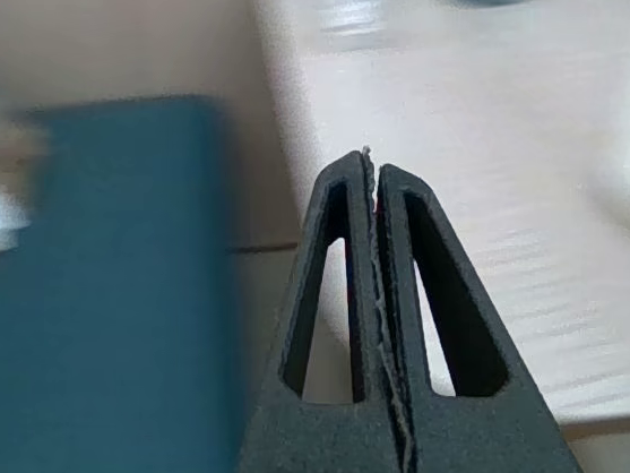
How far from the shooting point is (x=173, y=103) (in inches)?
60.51

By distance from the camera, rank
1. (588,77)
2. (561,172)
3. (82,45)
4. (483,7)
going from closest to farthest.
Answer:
(561,172) < (588,77) < (483,7) < (82,45)

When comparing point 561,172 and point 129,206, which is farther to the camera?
point 129,206

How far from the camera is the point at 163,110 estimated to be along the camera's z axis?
1.507m

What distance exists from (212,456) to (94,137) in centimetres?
81.3

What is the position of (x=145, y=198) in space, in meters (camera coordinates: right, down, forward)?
(-0.286, -0.064, 1.235)

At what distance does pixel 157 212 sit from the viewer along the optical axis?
3.943ft

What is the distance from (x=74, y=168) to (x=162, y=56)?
1.254 feet

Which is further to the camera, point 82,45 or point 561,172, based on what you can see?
point 82,45

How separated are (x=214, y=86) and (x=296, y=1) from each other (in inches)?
19.96

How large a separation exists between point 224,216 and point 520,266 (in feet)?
2.197

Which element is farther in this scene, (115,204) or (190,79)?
(190,79)

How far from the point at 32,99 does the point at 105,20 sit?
247 mm

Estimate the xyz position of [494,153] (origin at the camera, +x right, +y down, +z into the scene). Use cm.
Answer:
(18.7, -8.7, 77.2)

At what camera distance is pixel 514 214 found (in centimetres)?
67.9

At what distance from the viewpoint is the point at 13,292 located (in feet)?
3.397

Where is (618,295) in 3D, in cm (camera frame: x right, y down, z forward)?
(23.8, 4.6, 58.6)

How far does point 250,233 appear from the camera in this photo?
1880 mm

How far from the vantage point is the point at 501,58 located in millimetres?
977

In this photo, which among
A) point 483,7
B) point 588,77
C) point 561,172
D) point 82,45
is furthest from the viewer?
point 82,45

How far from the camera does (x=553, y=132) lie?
81.0 cm

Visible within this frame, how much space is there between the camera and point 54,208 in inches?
47.74

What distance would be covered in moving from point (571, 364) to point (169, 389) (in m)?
0.514
